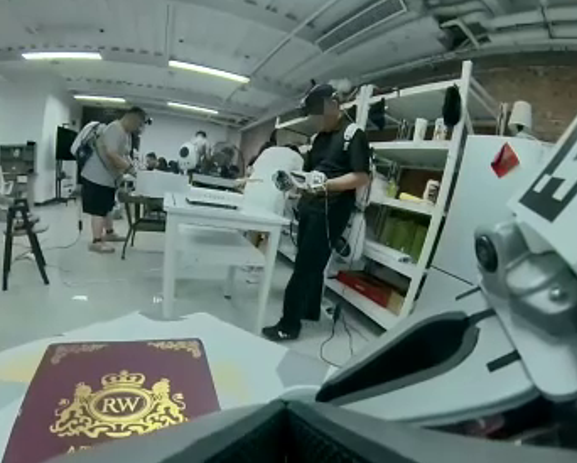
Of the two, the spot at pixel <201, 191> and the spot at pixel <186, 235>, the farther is the spot at pixel <186, 235>.
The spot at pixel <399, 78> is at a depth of 8.5 ft.
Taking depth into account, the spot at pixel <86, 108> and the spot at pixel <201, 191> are 21.3 ft apart.
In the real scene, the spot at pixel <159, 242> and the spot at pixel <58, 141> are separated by 12.4 ft, point to point.
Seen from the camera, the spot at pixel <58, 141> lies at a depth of 13.5 ft.
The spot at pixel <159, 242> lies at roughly 10.3 ft from the camera.
